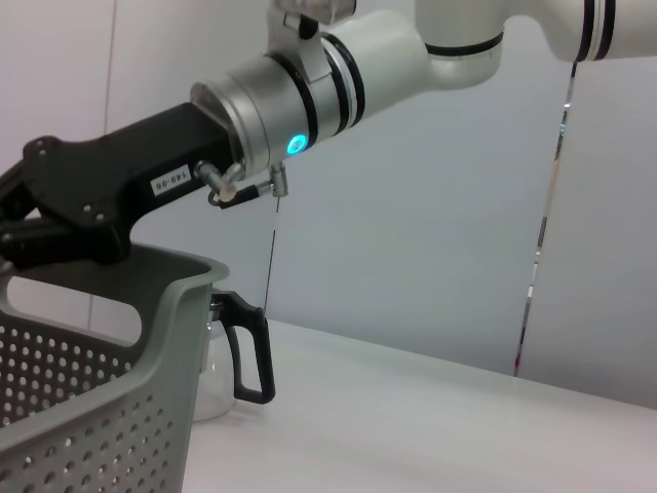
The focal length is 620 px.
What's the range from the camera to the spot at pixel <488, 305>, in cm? 91.7 centimeters.
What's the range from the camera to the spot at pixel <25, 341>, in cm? 41.1 centimeters.
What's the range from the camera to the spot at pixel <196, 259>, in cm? 35.6 centimeters.
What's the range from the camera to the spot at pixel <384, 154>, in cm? 92.9 centimeters.
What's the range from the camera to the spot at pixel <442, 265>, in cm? 92.6 centimeters.
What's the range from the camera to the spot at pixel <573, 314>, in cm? 88.9 centimeters.
